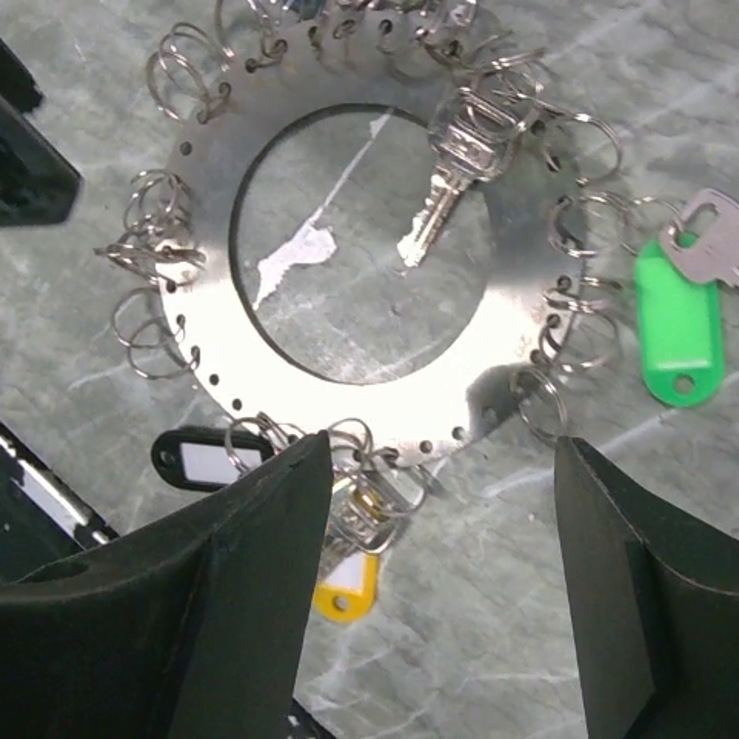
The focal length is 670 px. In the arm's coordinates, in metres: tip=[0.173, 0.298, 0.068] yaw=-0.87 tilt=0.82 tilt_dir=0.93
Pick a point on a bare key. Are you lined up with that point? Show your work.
Bare key: pixel (722, 257)
Spot straight below the gripper: (496, 413)
Gap right in the image ≈ 0.064 m
Gap up in the image ≈ 0.045 m
Image right, in the arm's axes = (cos(yaw), sin(yaw)) = (cos(-0.87), sin(-0.87)) = (0.645, -0.764)
Image up, in the arm's axes = (-sin(yaw), cos(yaw)) = (0.764, 0.645)
Move = gap right * image right + gap up * image up = 0.064 * (0.645, -0.764) + 0.045 * (0.764, 0.645) = (0.076, -0.020) m
New position = tip + move = (0.173, 0.298) + (0.076, -0.020) = (0.249, 0.278) m
Length of the move = sqrt(0.076^2 + (-0.020)^2) = 0.079 m
Lined up (within 0.02 m)? 0.079 >= 0.02, so no
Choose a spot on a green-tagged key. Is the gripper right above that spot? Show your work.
Green-tagged key: pixel (681, 350)
Spot straight below the gripper: (496, 413)
Gap right in the image ≈ 0.054 m
Gap up in the image ≈ 0.020 m
Image right, in the arm's axes = (cos(yaw), sin(yaw)) = (cos(-0.87), sin(-0.87)) = (0.645, -0.764)
Image up, in the arm's axes = (-sin(yaw), cos(yaw)) = (0.764, 0.645)
Move = gap right * image right + gap up * image up = 0.054 * (0.645, -0.764) + 0.020 * (0.764, 0.645) = (0.050, -0.028) m
New position = tip + move = (0.173, 0.298) + (0.050, -0.028) = (0.223, 0.270) m
Length of the move = sqrt(0.050^2 + (-0.028)^2) = 0.057 m
Lined up (within 0.02 m)? 0.057 >= 0.02, so no
